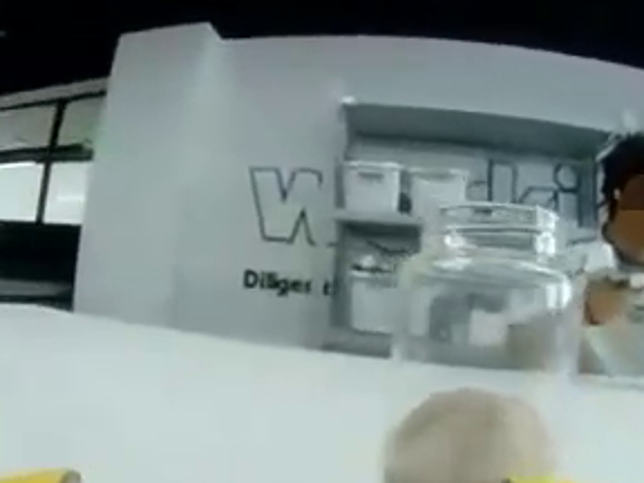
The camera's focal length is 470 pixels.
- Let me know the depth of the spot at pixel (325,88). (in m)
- Approximately 2.88 metres.
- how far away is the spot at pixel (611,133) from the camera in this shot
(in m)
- Approximately 2.06 metres.
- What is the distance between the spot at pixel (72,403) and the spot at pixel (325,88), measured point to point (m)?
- Approximately 2.75 metres.
